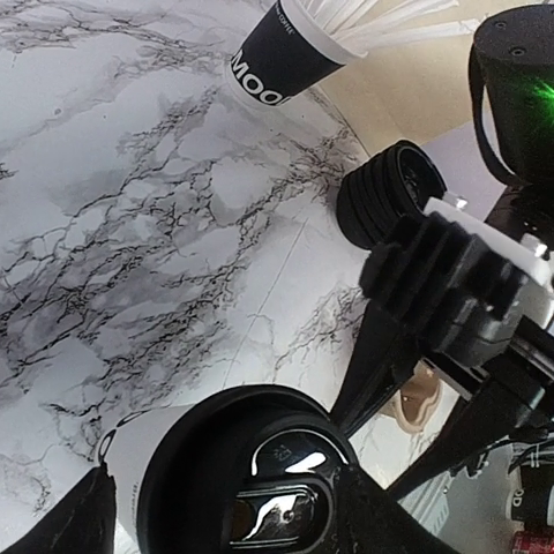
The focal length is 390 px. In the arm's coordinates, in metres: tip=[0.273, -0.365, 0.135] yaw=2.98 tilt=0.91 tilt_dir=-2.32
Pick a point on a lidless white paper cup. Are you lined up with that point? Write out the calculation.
Lidless white paper cup: pixel (287, 54)
Going straight down, the gripper lands at: (208, 482)
Error right in the picture ≈ 0.100 m
Error up in the picture ≈ 0.274 m
Picture right, in the arm's axes = (cos(yaw), sin(yaw)) = (cos(2.98), sin(2.98)) = (-0.987, 0.161)
Picture up, in the arm's axes = (-sin(yaw), cos(yaw)) = (-0.161, -0.987)
Move = error right · picture right + error up · picture up = 0.100 · (-0.987, 0.161) + 0.274 · (-0.161, -0.987) = (-0.143, -0.254) m
Target = tip + move = (0.273, -0.365) + (-0.143, -0.254) = (0.130, -0.619) m
Distance to move = √((-0.143)² + (-0.254)²) = 0.291 m
Lined up (within 0.02 m)? 0.291 ≥ 0.02, so no
